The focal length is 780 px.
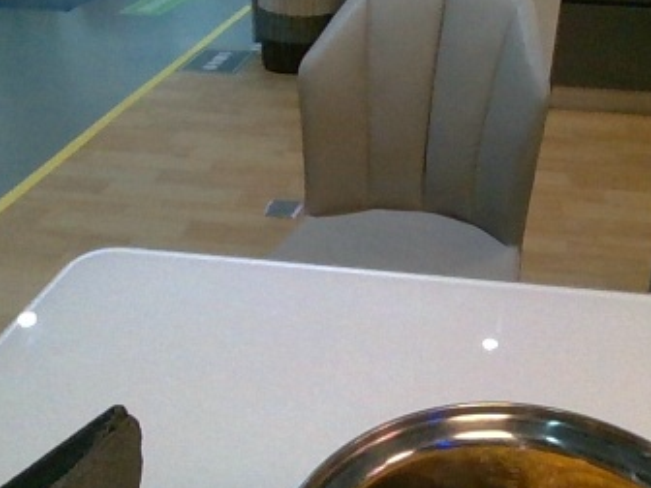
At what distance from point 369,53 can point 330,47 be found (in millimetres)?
84

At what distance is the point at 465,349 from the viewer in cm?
71.2

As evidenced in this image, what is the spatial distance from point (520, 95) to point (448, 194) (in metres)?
0.282

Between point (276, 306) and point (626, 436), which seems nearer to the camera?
point (626, 436)

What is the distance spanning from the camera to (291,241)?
1516 mm

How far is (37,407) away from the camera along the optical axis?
65.5 cm

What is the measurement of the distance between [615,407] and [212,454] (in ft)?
1.104

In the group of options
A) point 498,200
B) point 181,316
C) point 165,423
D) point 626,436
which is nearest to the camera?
point 626,436

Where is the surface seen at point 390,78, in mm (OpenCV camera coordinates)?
(129, -323, 1527)

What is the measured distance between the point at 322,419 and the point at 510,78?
950 mm

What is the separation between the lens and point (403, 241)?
150.5cm

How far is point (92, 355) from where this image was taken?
716 mm

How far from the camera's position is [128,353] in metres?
0.719

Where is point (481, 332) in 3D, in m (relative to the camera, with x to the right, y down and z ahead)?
(0.151, 0.085, 0.736)

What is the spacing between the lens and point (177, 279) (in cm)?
82.8

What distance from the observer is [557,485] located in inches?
15.93

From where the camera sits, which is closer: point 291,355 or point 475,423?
point 475,423

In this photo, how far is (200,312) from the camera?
77.4 centimetres

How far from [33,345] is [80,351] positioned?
1.82 inches

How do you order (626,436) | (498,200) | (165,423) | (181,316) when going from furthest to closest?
1. (498,200)
2. (181,316)
3. (165,423)
4. (626,436)

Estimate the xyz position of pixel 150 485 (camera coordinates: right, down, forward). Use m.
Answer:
(-0.128, 0.178, 0.573)

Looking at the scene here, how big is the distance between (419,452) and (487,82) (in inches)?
45.75

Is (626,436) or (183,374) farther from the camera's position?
(183,374)
